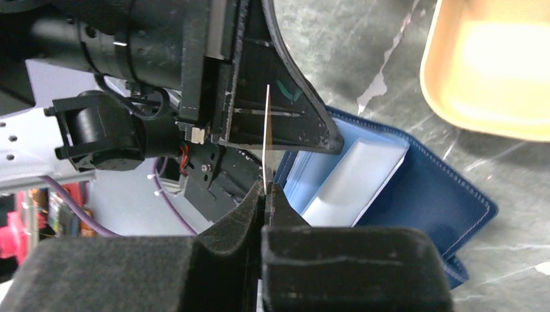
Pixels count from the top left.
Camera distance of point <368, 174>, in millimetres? 203 mm
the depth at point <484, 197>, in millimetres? 162 mm
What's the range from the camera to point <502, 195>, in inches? 7.9 in
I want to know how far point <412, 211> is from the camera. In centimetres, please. 20.4 cm
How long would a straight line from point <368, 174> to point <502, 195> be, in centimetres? 9.8 cm
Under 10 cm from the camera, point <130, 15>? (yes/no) No
